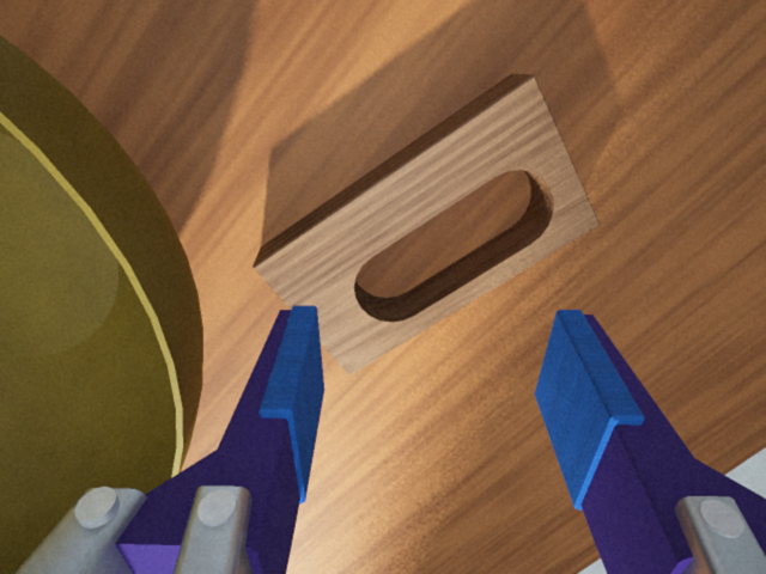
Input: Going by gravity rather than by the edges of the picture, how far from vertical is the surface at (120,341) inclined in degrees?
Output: 54
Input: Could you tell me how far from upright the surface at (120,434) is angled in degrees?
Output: 35
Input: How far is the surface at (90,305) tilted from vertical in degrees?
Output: 90
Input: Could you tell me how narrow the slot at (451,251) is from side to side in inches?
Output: 1.1
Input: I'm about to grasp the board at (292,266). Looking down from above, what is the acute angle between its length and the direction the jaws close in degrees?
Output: 34
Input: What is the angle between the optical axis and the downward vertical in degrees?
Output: 27
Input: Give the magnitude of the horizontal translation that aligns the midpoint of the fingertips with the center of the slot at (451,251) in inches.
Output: 0.7
